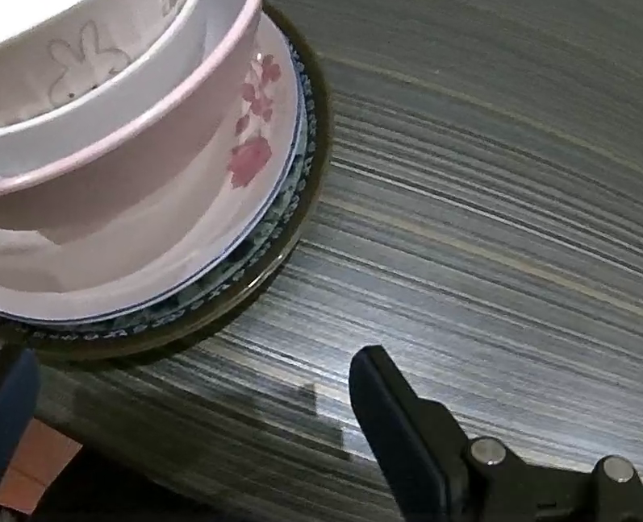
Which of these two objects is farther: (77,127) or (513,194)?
(513,194)

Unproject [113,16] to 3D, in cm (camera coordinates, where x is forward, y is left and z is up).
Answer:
(9.2, 4.3, 5.4)

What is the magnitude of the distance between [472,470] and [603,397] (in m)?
0.163

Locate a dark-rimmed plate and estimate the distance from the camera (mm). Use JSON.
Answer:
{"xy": [310, 173], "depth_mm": 182}

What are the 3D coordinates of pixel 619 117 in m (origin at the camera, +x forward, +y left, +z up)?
(0.267, -0.195, 0.083)

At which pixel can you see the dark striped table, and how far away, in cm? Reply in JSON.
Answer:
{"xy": [564, 60], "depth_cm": 27.7}

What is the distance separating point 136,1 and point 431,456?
112 millimetres

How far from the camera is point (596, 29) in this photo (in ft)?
0.954

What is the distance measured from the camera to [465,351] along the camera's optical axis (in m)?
0.209

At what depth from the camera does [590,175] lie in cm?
24.9

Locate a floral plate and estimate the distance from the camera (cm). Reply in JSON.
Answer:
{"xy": [257, 141], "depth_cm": 17.6}

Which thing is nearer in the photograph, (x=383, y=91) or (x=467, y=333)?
(x=467, y=333)

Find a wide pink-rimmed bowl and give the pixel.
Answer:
(120, 173)

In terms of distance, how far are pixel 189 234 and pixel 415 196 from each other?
112 millimetres

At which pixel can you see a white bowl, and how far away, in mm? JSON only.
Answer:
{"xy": [15, 4], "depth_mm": 136}

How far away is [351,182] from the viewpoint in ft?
0.758

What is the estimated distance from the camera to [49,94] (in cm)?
9.7

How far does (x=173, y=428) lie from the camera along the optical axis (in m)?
0.196

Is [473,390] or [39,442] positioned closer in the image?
[473,390]

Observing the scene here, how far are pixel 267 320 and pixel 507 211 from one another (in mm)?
126

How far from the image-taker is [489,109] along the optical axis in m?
0.255

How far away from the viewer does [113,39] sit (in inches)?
3.81
